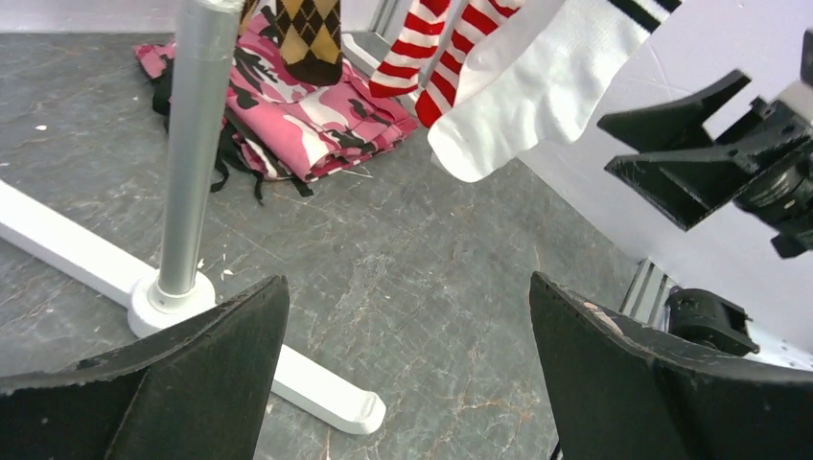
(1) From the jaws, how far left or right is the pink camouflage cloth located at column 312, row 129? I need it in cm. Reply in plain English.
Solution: The off-center distance of the pink camouflage cloth located at column 312, row 129 from the gripper centerline is 11.3 cm left.
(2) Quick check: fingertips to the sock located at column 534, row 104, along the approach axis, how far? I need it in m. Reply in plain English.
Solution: The along-axis distance from the fingertips to the sock located at column 534, row 104 works out to 0.258 m.
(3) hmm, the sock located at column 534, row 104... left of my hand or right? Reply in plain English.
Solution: Relative to my fingers, the sock located at column 534, row 104 is on my right.
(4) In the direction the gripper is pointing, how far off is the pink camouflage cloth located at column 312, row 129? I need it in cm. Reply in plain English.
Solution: Counting only the direction the gripper points, the pink camouflage cloth located at column 312, row 129 is ahead of the jaw tips by 31.7 cm.
